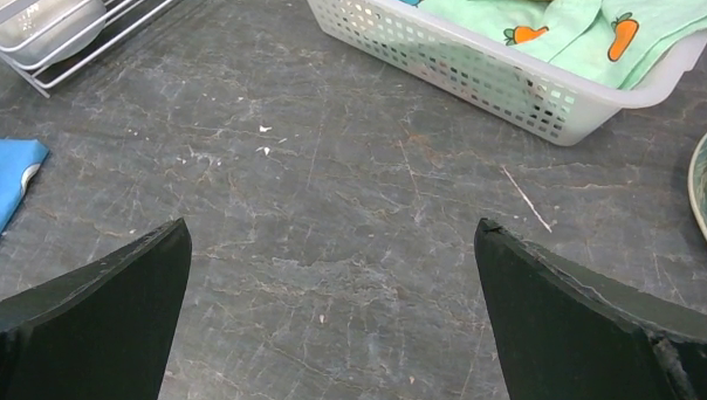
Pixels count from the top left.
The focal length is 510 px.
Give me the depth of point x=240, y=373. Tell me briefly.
Roughly 34.0 centimeters from the viewpoint.
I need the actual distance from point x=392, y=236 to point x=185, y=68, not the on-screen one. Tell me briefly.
Best guess: 27.5 centimeters.
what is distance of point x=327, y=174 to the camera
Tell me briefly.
About 42.5 centimeters from the camera.
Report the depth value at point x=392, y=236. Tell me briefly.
39.3 centimeters, roughly.
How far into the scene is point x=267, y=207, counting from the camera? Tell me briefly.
Maybe 40.9 centimeters.
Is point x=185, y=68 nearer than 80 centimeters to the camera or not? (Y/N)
Y
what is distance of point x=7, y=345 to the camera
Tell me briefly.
It's 6.7 centimeters away.
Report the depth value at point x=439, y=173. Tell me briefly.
Estimated at 42.4 centimeters.
